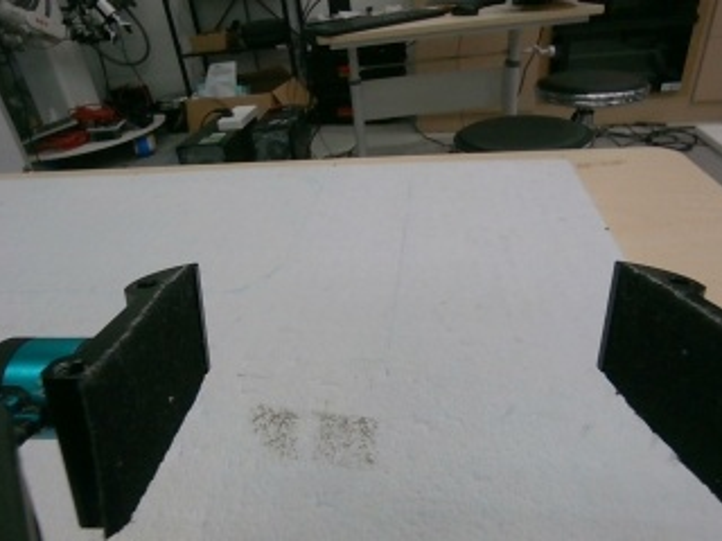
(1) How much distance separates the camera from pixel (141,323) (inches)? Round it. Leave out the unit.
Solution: 3
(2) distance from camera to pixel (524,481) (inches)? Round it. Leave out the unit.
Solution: 6
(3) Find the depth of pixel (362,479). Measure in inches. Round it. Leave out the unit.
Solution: 7
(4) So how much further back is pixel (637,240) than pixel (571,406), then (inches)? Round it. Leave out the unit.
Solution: 5
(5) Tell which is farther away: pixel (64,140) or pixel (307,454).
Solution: pixel (64,140)
